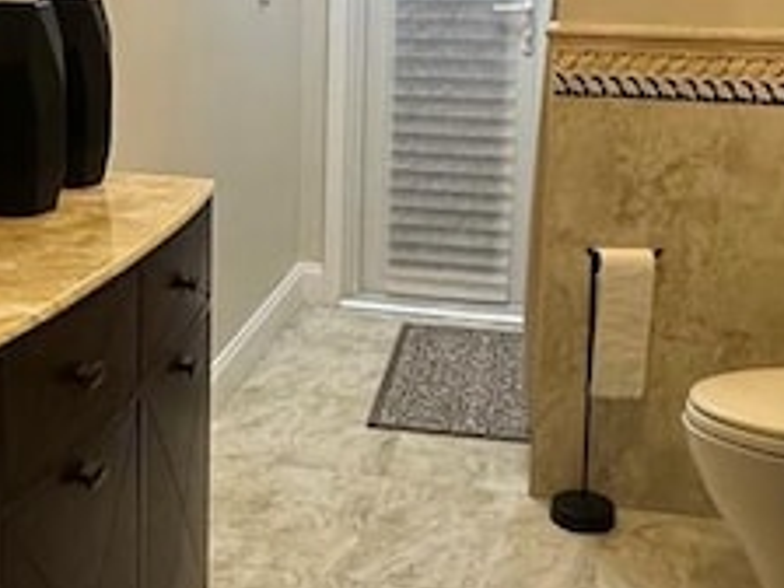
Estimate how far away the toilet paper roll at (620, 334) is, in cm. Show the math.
Opposite edges: (624, 246), (624, 403)
Actual span ≈ 34.1 cm
Span in the image = 403 - 246 = 157 px
Focal length ≈ 1260 px
Depth = focal length × actual span / span in the image = 1260 × 34.1 / 157 = 273.7 cm
